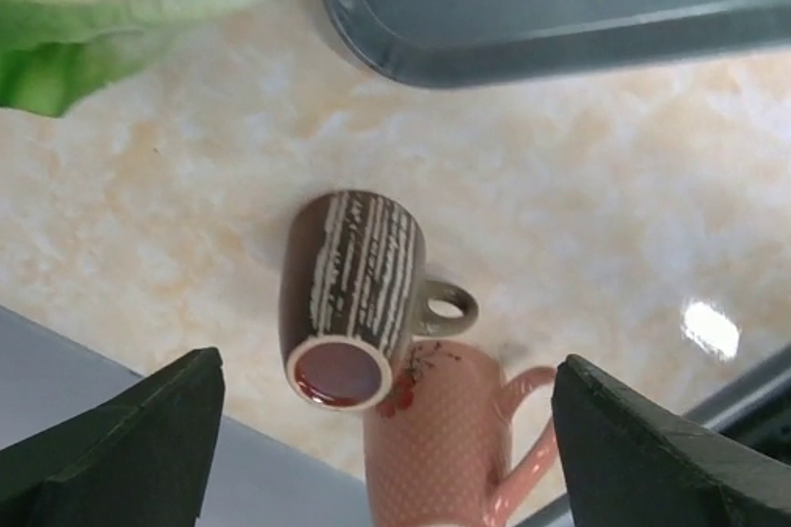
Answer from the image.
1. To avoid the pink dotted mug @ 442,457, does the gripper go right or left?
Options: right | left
left
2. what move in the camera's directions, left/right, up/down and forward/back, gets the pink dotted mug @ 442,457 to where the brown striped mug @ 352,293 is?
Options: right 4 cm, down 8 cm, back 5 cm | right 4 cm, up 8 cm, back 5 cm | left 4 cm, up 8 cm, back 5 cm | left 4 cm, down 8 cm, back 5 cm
left 4 cm, up 8 cm, back 5 cm
